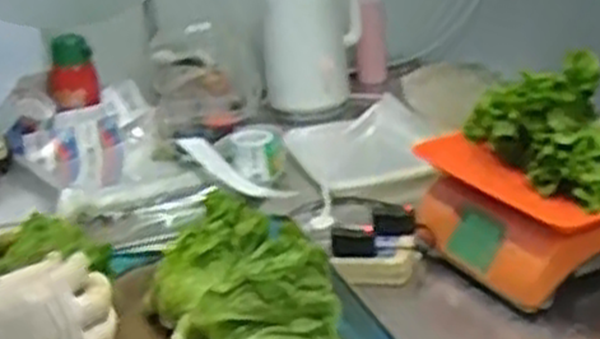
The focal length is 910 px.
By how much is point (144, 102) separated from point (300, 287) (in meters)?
0.768

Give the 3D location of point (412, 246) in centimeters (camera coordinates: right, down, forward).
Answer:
(13.3, 9.1, 107.2)

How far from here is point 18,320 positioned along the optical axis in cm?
56.8

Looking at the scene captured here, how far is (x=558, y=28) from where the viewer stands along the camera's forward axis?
1905 millimetres

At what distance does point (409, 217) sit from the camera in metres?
1.070

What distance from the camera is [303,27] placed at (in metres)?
1.505

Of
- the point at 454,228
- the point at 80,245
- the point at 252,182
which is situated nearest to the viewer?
the point at 80,245

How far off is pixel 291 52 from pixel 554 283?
0.732m

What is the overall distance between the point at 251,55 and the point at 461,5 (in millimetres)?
486

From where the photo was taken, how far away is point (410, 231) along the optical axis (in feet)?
3.517

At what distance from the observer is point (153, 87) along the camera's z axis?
139.2 centimetres

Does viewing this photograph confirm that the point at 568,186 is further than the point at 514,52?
No

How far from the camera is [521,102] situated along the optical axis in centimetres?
99.0

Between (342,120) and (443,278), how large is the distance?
453mm

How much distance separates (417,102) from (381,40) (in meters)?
0.263

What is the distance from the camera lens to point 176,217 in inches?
51.46

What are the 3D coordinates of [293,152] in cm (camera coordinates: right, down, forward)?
(-1.0, -2.7, 139.9)

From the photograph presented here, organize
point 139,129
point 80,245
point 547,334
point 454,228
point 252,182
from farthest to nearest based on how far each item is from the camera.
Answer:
point 139,129, point 252,182, point 454,228, point 547,334, point 80,245

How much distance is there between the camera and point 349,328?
74.8 cm

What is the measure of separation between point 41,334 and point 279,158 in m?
0.781

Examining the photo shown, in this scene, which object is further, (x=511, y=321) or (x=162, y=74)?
(x=162, y=74)

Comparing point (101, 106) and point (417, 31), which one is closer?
point (101, 106)

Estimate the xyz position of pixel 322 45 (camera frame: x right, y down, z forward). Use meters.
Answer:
(0.039, -0.212, 1.550)
